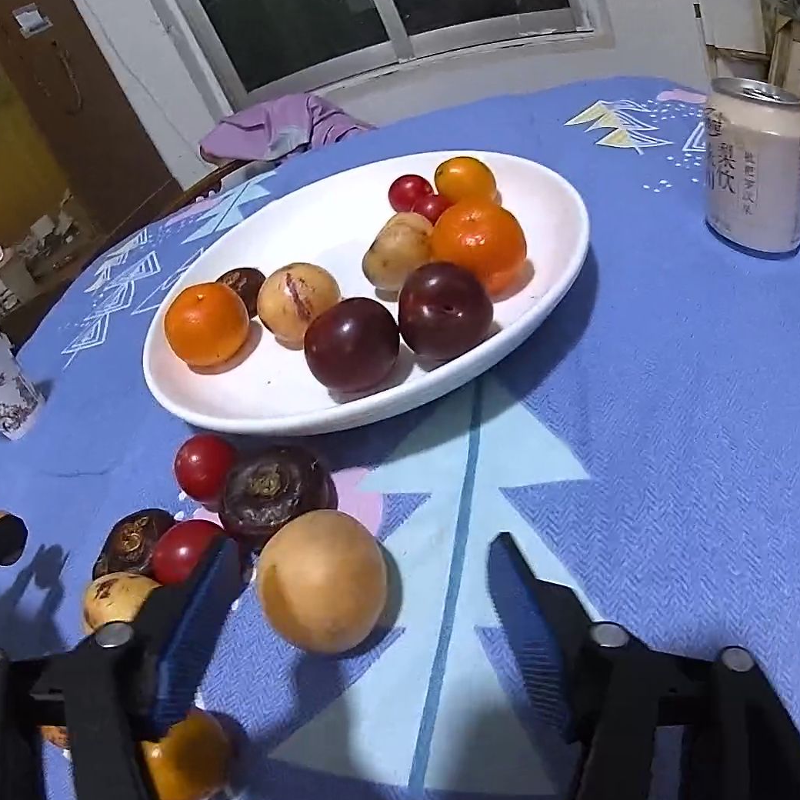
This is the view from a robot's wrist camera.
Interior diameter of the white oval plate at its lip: 24.8 centimetres
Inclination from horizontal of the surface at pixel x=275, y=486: 6°
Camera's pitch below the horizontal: 44°
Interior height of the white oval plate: 3.1 centimetres
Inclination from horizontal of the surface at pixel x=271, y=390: 6°
